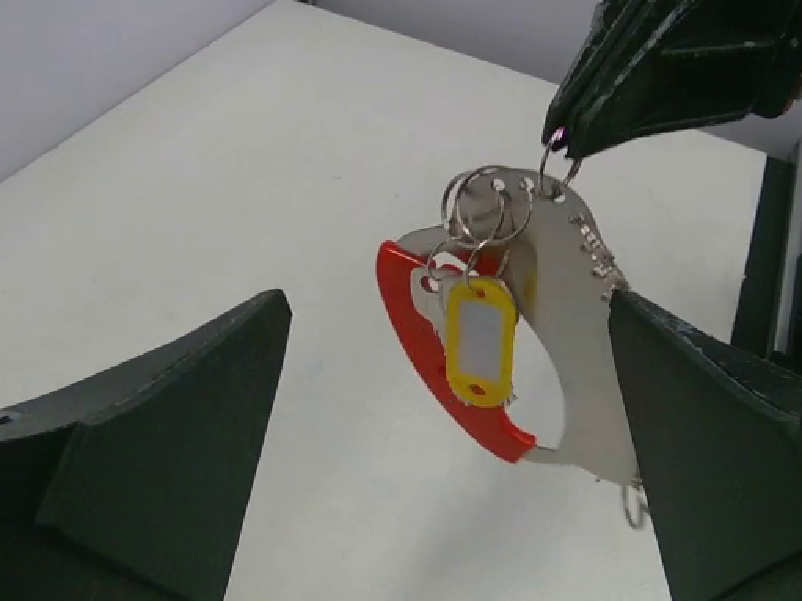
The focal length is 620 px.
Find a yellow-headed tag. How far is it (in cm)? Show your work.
Location: (481, 342)
Edges: (444, 342), (514, 342)
Apparent span = 514 − 444 = 70 px
True span ≈ 2.3 cm
Distance = focal length × true span / apparent span = 620 × 2.3 / 70 = 20.4 cm
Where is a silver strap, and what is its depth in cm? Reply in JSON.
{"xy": [567, 335], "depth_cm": 18.9}
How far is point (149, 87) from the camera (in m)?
0.733
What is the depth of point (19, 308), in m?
0.517
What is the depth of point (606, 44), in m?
0.162
